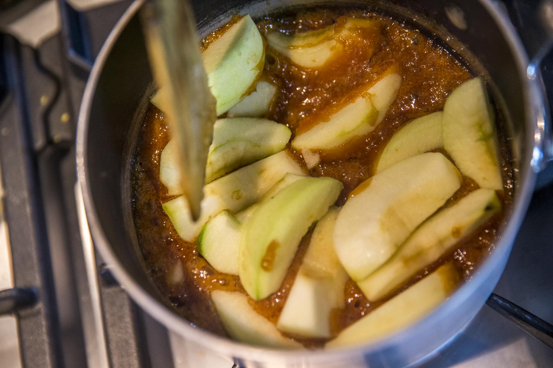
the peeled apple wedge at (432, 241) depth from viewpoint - 23.8 centimetres
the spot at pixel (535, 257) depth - 27.8 centimetres
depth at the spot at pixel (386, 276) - 23.5 centimetres
